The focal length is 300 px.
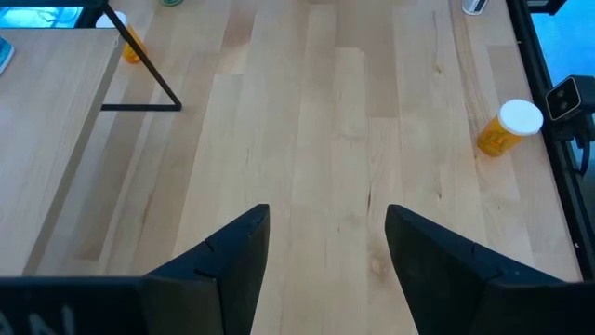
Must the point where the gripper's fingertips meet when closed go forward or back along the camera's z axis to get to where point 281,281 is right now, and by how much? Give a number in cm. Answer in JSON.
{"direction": "forward", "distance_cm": 23.9}

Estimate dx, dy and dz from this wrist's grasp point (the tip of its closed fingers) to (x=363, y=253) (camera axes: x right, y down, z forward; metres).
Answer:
(0.065, 0.080, 0.248)

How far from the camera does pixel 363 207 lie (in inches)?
15.01

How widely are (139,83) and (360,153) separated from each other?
1.198ft

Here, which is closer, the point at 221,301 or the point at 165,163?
the point at 221,301

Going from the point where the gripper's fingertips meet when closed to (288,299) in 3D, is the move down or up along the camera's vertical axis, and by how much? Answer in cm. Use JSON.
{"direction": "down", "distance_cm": 12.7}

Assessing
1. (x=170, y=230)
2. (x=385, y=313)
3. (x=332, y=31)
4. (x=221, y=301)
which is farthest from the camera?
(x=332, y=31)

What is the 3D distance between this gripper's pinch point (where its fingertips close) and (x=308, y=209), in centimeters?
27.6

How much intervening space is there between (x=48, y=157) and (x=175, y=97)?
205 millimetres

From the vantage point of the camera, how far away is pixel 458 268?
6.6cm

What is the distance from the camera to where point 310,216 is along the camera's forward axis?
0.380m

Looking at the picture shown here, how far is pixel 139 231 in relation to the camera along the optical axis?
38.1 cm

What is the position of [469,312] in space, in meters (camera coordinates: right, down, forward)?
(0.036, 0.030, 0.063)

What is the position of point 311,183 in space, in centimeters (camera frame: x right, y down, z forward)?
(1.6, 1.8, 39.8)

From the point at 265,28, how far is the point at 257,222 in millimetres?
501

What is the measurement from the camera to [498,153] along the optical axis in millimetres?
391

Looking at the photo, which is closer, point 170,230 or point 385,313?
point 385,313

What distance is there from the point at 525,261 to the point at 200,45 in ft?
1.834

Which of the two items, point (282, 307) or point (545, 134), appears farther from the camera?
point (545, 134)

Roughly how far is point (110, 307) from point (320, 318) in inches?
13.12

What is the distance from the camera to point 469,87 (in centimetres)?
45.0

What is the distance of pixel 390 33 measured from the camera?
19.65 inches

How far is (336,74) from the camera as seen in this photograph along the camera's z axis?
1.539 feet

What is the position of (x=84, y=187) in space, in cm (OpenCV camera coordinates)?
(-29.6, 2.4, 41.0)

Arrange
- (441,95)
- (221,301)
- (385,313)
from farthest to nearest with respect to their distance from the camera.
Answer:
(441,95) → (385,313) → (221,301)

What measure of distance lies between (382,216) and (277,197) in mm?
135

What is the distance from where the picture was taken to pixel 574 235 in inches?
14.06
